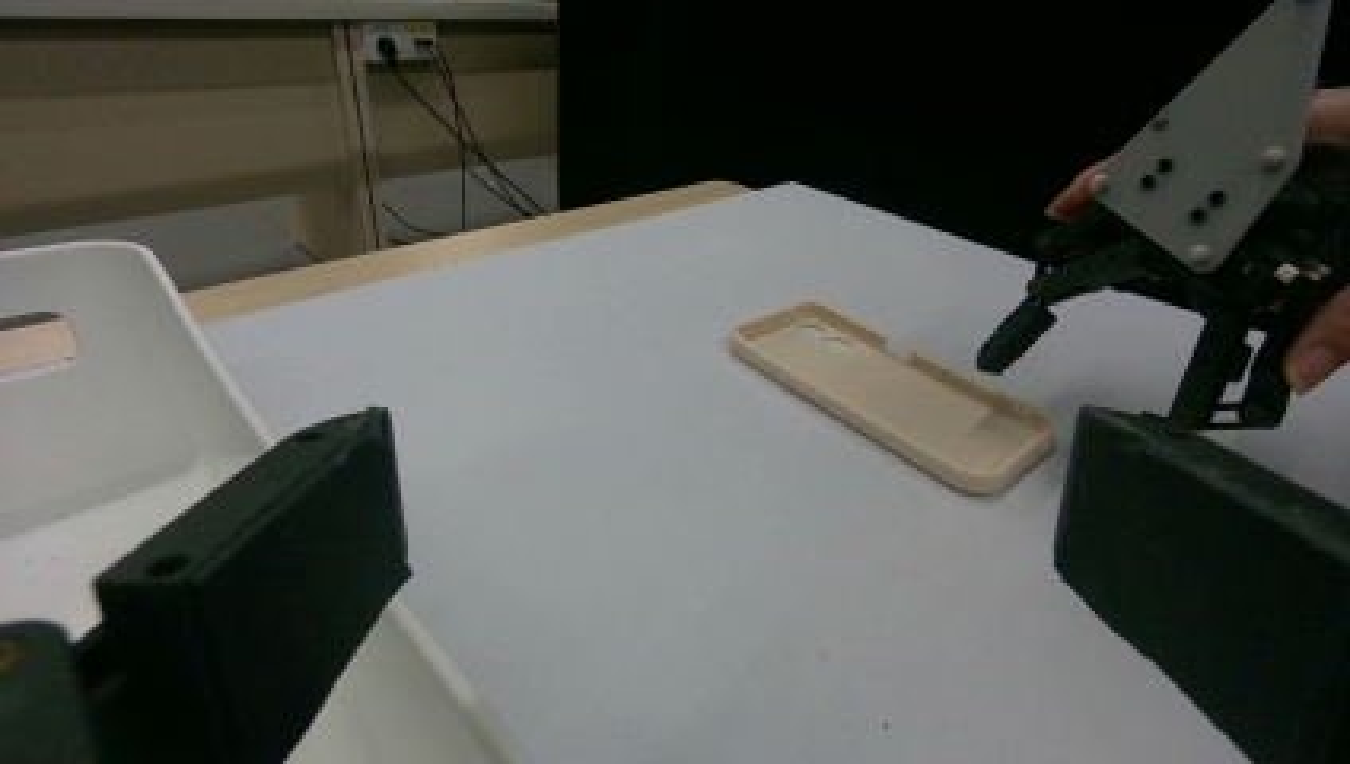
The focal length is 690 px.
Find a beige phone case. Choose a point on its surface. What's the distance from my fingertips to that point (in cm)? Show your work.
Where the fingertips would meet: pixel (731, 427), depth ~ 11.4 cm
Beige phone case: pixel (953, 424), depth ~ 35.7 cm
Forward = object depth - fingertip depth = 35.7 - 11.4 = 24.3 cm
Right of the fingertips ~ 13.6 cm
Down from the fingertips ~ 1.5 cm
Total distance = sqrt(forward**2 + right**2 + down**2) = sqrt(24.3**2 + 13.6**2 + 1.5**2) = 27.9 cm
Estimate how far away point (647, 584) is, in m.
0.249
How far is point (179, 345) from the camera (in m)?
0.222
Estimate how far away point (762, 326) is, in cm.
42.3
